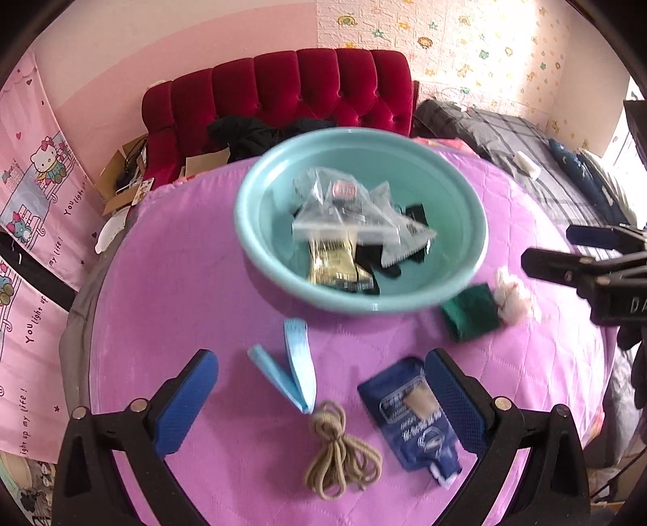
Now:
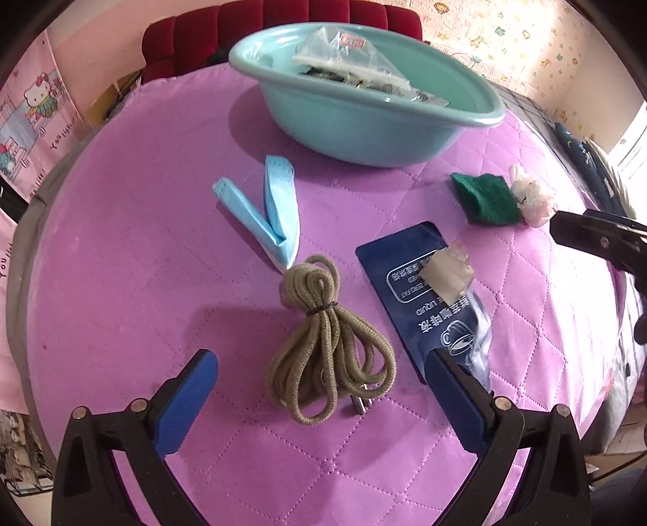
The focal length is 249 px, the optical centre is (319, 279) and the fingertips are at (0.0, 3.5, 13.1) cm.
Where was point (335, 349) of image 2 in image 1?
[343, 461]
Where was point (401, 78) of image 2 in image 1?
[391, 227]
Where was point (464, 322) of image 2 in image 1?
[437, 427]
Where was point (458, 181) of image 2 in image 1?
[443, 308]
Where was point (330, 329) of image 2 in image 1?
[340, 451]
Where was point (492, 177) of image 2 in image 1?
[477, 288]
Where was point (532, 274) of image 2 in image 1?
[506, 372]
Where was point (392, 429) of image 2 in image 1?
[384, 497]
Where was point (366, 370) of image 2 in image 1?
[364, 470]
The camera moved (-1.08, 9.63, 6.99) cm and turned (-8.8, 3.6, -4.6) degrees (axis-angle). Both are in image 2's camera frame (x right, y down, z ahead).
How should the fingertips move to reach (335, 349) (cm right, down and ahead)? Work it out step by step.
Match in image 1: (343, 461)
Lens distortion: too large to triangulate
Estimated depth ≈ 13.5 cm
Right of the camera = (x - centre x) × depth / focal length = (335 - 319) × 13.5 / 249 = 0.9 cm
Down from the camera = (y - centre y) × depth / focal length = (349 - 279) × 13.5 / 249 = 3.8 cm
Offset = (right, down, depth) - fingertips = (0.9, 3.8, 13.5) - (0.0, 3.5, 13.1) = (0.9, 0.3, 0.4) cm
Is that point where the fingertips would close? yes
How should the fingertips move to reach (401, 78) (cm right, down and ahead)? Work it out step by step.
Match in image 1: (391, 227)
Lens distortion: too large to triangulate
Estimated depth ≈ 15.6 cm
Right of the camera ≈ 7.3 cm
Down from the camera ≈ -17.7 cm
Offset = (right, down, depth) - fingertips = (7.3, -17.7, 15.6) - (0.0, 3.5, 13.1) = (7.3, -21.2, 2.5) cm
Is that point where the fingertips would close? no
